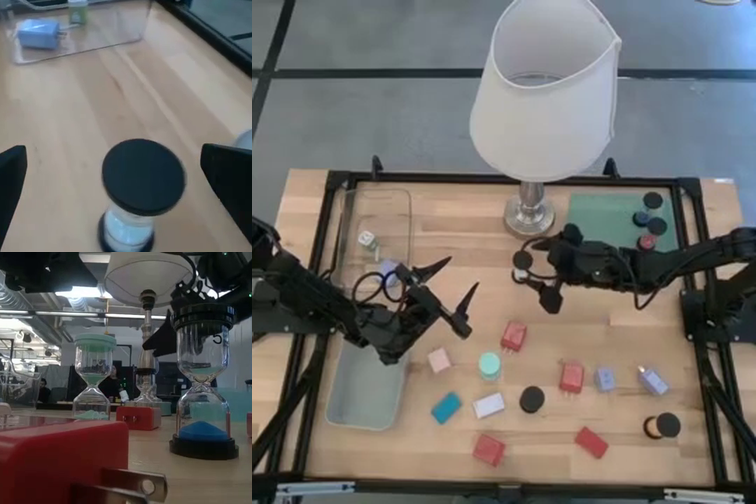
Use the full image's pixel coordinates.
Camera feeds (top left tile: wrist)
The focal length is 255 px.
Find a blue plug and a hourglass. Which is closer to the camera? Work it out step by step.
Blue plug: pixel (37, 31), depth ~ 37.0 cm
Hourglass: pixel (142, 185), depth ~ 13.5 cm
Compare the depths: 13.5 < 37.0
Answer: hourglass
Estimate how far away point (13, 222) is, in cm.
21.7
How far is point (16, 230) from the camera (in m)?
0.21
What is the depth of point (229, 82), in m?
0.36
